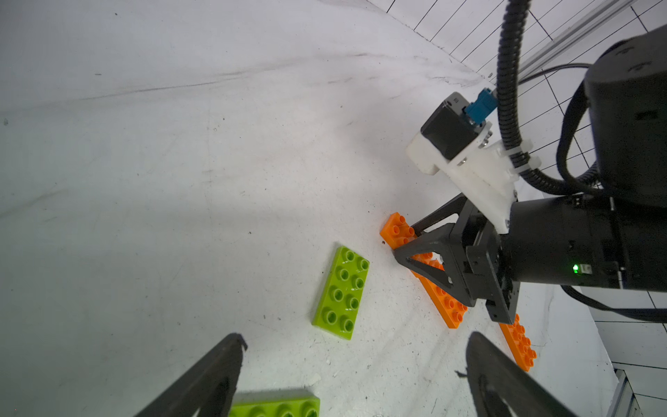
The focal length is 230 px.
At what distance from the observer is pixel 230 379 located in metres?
0.086

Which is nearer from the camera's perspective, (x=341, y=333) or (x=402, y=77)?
(x=341, y=333)

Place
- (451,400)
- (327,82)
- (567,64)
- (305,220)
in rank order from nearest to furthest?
1. (305,220)
2. (451,400)
3. (327,82)
4. (567,64)

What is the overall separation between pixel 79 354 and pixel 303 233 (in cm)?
13.4

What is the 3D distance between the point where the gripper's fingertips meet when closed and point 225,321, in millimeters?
93

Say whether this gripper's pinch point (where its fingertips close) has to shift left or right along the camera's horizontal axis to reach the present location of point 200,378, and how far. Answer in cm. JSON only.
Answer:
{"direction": "left", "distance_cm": 4.3}

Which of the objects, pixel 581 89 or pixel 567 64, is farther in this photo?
pixel 567 64

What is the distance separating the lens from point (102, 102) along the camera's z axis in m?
0.148

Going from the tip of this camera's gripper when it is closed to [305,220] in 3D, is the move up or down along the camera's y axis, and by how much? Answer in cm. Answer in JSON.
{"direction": "up", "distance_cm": 4.1}

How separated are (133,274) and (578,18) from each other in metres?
0.907

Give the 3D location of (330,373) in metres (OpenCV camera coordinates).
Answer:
(-0.010, 0.114, 0.173)

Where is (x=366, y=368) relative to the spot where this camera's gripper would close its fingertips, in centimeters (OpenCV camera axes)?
(1.8, 7.1, 9.5)

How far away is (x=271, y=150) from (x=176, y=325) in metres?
0.134

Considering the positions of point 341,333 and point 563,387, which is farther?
point 563,387

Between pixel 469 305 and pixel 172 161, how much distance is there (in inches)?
9.72

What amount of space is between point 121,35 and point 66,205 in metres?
0.121

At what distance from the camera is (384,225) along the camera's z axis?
25.1 centimetres

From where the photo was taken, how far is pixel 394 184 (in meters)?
0.282

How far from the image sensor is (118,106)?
0.152 meters

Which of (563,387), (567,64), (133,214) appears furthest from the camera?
(567,64)

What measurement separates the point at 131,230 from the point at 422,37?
0.561 m

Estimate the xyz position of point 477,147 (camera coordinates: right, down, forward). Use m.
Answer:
(0.086, -0.037, 0.152)

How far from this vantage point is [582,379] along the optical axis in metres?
0.392

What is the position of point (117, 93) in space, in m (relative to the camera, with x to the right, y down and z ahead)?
(-0.149, -0.071, 0.154)

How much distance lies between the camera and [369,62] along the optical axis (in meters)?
0.338

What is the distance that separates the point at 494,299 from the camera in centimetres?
16.6

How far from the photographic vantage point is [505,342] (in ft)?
1.004
